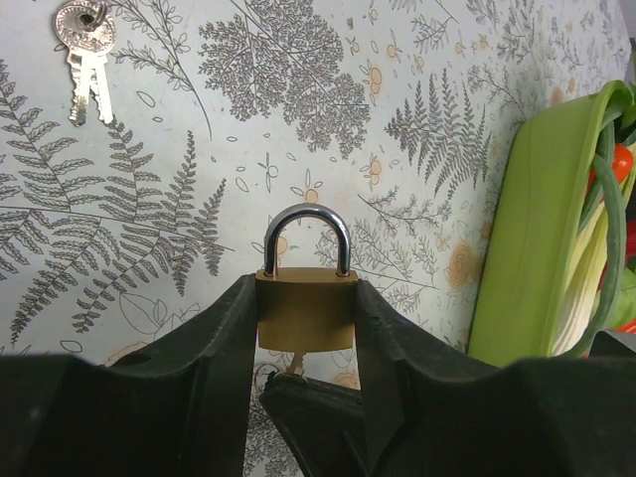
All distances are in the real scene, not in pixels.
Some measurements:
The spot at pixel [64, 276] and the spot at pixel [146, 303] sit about 36 mm from each other.
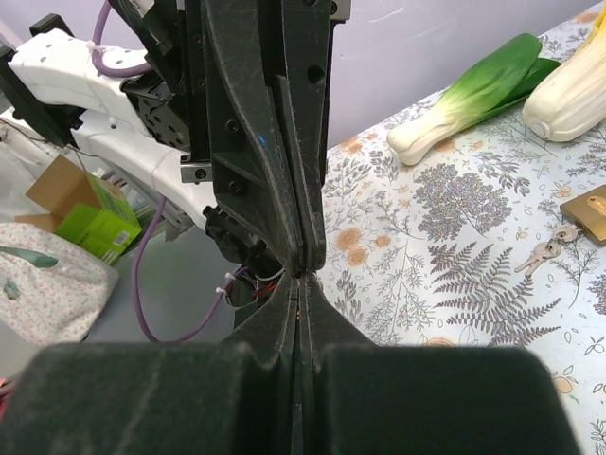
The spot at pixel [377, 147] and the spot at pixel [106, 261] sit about 681 mm from each other.
